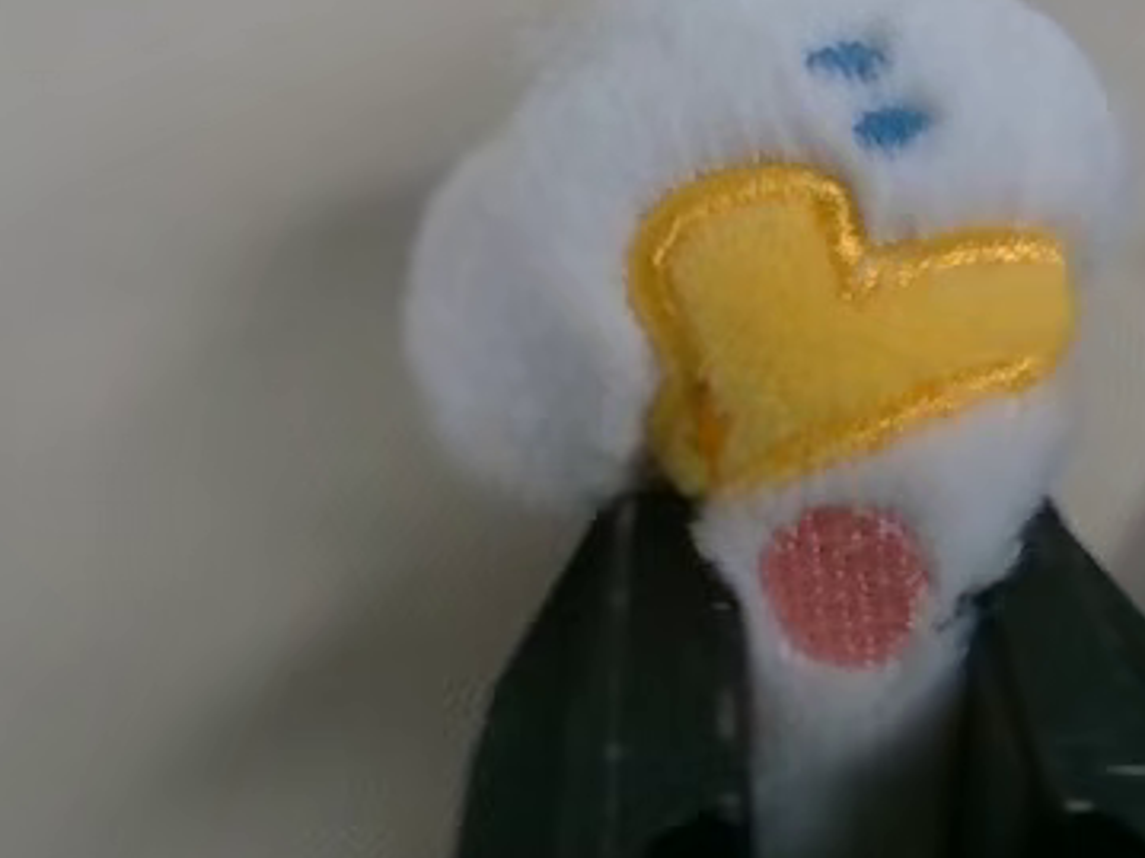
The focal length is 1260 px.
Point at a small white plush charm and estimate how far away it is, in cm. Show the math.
Pixel: (763, 205)
Opposite edges: (409, 318), (1024, 520)
Size in the image = √((1024 - 409)² + (520 - 318)²) = 647 px
Physical size ≈ 4.0 cm
Depth = focal length · physical size / size in the image = 1260 · 4.0 / 647 = 7.8 cm
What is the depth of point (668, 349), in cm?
7.4
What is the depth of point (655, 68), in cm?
7.7
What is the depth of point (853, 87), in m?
0.076
